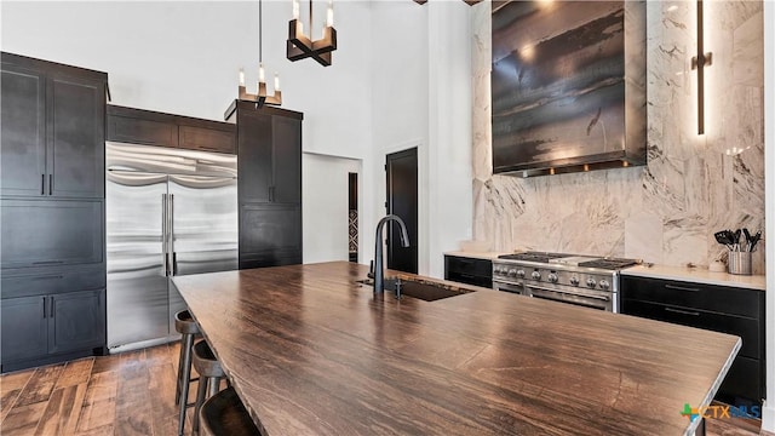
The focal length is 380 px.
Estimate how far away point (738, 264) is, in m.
2.523
